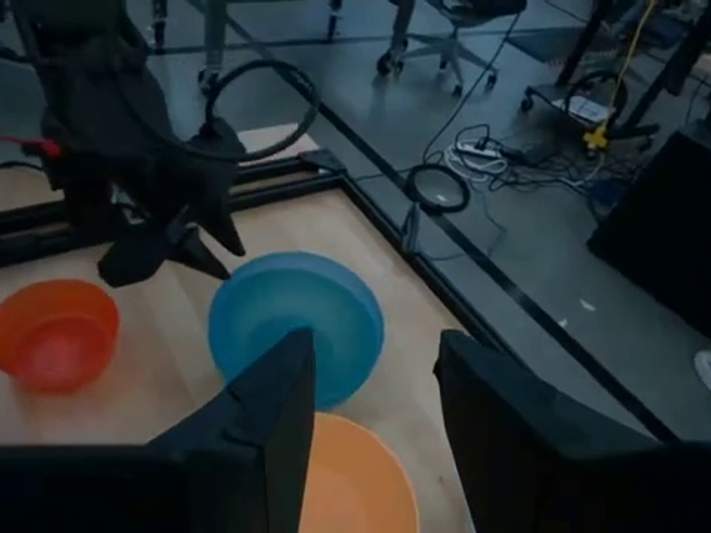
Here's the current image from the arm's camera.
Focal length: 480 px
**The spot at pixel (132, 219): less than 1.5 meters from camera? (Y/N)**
Y

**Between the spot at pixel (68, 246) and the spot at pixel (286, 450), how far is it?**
0.610 meters

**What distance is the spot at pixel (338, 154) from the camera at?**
2.269 meters

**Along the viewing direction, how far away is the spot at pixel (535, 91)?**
3.056 meters

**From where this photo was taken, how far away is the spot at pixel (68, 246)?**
0.571 meters

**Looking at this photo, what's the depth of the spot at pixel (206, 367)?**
0.514 meters

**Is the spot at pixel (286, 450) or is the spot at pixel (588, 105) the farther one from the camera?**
the spot at pixel (588, 105)

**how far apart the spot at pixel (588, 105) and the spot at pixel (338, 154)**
1.580 meters

